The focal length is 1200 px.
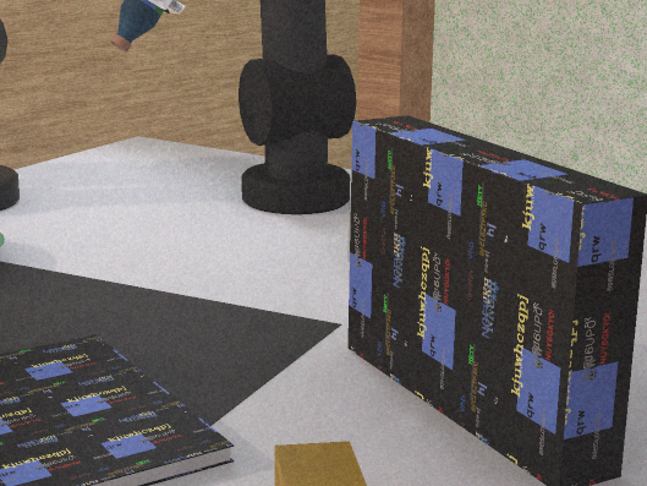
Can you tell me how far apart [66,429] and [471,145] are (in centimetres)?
34.6

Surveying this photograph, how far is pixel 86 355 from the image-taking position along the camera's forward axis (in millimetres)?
936

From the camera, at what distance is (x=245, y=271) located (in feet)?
3.872

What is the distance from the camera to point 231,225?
1330mm

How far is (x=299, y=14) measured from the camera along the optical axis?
1.343 m

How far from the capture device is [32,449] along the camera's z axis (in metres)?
0.783

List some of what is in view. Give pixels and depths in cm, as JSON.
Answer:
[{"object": "box", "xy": [498, 293], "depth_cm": 79.3}, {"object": "book", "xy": [60, 426], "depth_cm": 81.6}]

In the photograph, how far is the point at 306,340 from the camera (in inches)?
39.59

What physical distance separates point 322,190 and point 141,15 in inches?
23.03

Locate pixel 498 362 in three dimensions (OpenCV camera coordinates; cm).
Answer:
(11.7, 8.0, 80.4)

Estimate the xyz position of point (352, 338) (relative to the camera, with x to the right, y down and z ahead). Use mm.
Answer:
(24, 78, 981)

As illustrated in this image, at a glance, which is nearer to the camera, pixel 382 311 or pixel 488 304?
pixel 488 304

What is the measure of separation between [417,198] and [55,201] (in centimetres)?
67.5

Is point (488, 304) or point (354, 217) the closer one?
point (488, 304)

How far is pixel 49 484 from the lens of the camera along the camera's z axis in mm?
739

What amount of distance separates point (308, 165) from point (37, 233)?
1.045ft

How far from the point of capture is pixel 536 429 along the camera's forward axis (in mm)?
776
